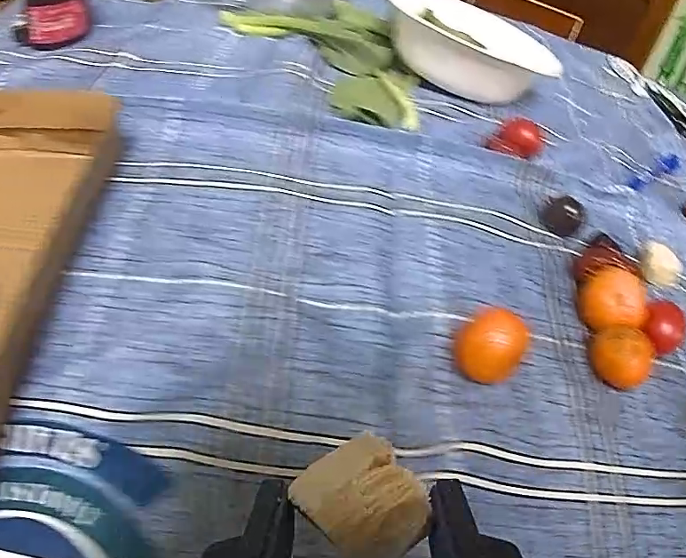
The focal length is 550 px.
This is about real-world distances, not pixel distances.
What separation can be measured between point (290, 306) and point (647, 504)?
0.607ft

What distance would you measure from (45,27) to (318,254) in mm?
325

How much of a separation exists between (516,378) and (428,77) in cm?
26.2

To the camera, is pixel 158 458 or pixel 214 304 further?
pixel 214 304

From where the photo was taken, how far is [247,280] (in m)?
0.245

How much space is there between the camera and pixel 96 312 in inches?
8.63

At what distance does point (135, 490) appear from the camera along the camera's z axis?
170 millimetres

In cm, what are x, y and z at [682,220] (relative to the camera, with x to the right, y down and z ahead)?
(26.9, -5.5, 37.4)

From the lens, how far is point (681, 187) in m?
0.418

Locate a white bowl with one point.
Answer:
[465,42]

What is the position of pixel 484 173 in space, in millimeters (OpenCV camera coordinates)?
(90, -69, 340)

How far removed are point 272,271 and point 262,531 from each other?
170mm

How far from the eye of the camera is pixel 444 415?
0.214 metres

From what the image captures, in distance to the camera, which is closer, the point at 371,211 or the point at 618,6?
the point at 371,211

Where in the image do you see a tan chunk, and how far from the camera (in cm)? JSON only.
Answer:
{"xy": [361, 503], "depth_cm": 10.0}

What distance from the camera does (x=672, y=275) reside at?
0.991 ft

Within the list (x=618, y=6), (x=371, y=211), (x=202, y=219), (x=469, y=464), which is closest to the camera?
(x=469, y=464)

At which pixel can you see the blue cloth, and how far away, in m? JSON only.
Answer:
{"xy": [327, 251], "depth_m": 0.267}

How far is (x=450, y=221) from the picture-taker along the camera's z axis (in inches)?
11.81

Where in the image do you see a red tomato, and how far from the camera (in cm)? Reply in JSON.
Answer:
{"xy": [666, 324], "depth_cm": 25.3}

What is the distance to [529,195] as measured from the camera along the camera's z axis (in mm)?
338
